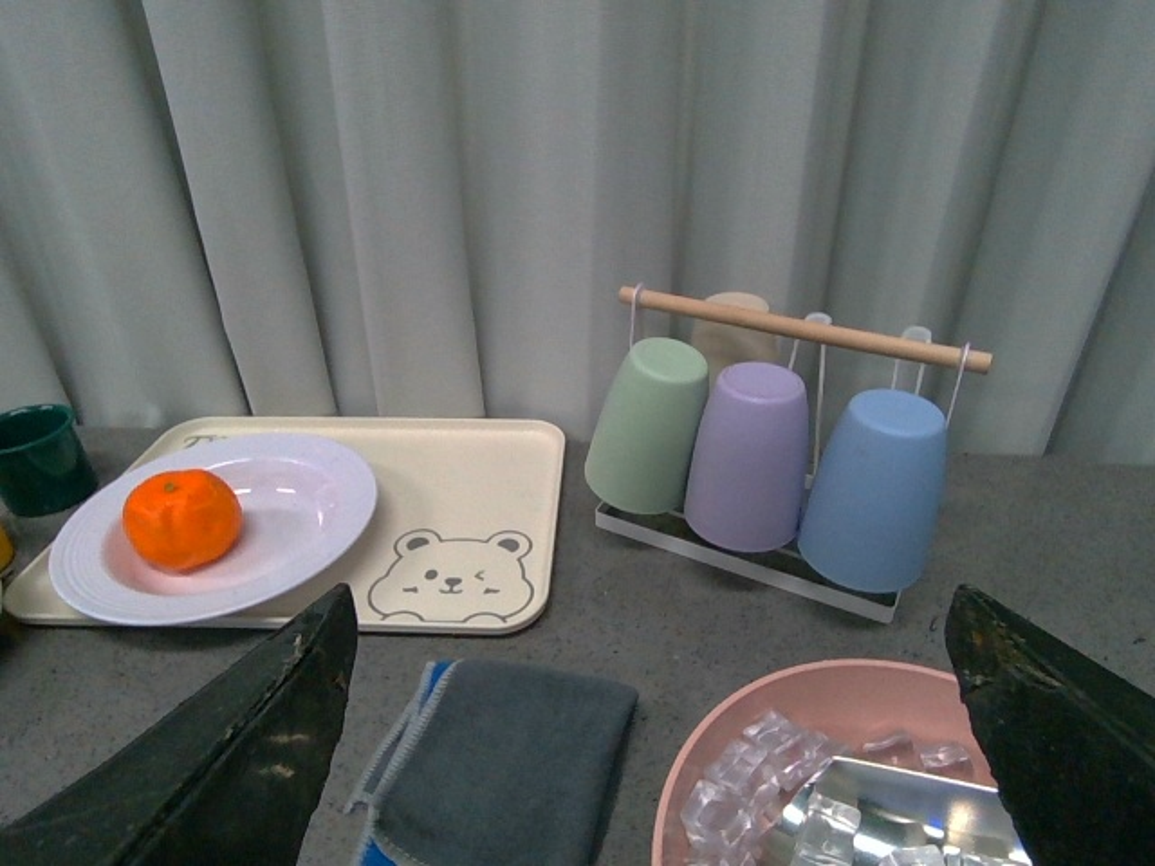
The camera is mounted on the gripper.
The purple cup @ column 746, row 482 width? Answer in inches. 3 inches
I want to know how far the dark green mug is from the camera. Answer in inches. 23 inches
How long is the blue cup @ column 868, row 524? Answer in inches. 5 inches
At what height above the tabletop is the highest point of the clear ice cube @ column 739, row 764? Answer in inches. 3 inches
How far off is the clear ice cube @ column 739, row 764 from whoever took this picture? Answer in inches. 12 inches
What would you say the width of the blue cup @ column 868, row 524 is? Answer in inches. 3 inches
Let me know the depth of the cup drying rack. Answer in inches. 20 inches
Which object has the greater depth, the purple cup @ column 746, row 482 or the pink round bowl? the purple cup
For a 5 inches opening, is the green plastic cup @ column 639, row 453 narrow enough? yes
